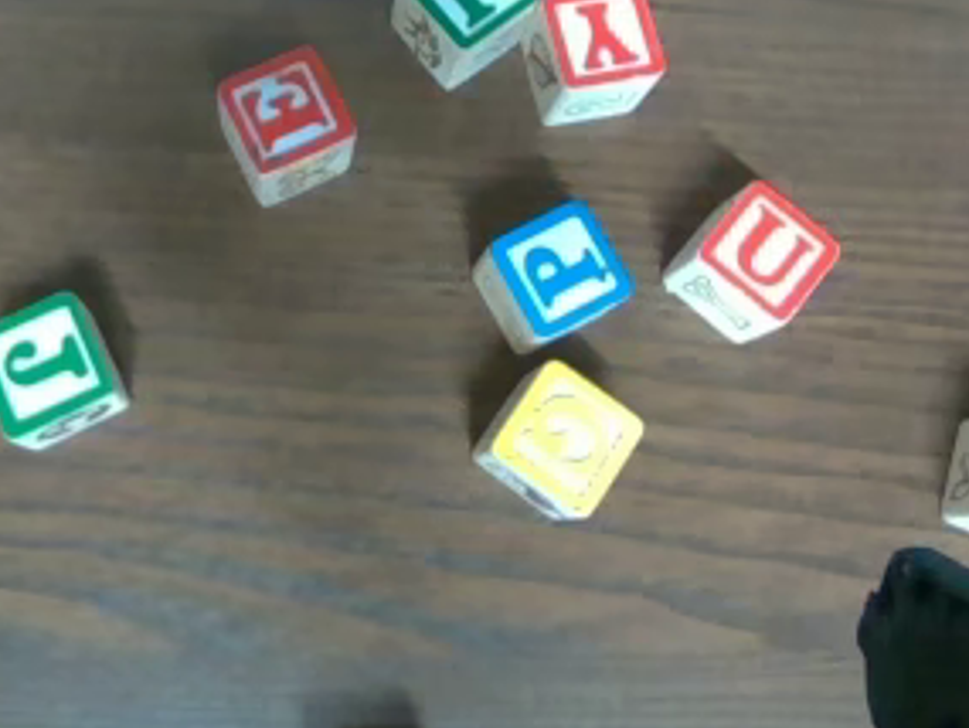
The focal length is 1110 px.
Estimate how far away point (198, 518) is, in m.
0.304
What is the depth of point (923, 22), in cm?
35.4
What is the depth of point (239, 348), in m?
0.317
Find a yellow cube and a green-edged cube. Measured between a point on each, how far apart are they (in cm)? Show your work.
Yellow cube: at (555, 447), depth ~ 28.3 cm
Green-edged cube: at (56, 389), depth ~ 28.2 cm
Gap across the image ~ 12.9 cm
Depth gap = 28.3 - 28.2 = 0.1 cm
Distance = sqrt(gap across the image**2 + depth gap**2) = sqrt(12.9**2 + 0.1**2) = 12.9 cm
